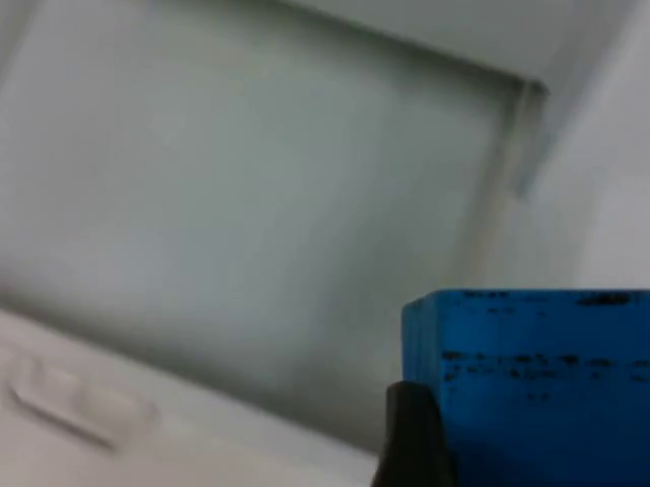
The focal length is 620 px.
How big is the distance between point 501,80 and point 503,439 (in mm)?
293

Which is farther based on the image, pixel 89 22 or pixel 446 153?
pixel 89 22

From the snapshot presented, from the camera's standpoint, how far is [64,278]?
1.056 ft

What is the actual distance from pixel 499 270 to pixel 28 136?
0.266 meters

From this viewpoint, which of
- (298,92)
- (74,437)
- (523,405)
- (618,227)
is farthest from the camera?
(298,92)

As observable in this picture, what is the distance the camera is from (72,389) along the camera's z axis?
30.7 centimetres

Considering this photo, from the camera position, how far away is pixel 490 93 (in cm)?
34.7

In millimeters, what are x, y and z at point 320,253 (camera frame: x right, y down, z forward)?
(-2, -4, 323)

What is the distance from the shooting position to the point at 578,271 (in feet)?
1.038

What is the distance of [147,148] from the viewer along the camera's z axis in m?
0.343

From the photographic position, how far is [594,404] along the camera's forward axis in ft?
0.325

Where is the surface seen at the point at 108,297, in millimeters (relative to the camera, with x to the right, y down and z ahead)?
(-110, 19, 318)

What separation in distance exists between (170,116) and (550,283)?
8.80 inches

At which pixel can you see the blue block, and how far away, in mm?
(538,386), 100 mm

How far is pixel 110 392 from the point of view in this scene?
308mm

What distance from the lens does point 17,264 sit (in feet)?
1.066

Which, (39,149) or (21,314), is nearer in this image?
(21,314)

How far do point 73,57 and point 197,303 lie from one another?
0.542ft
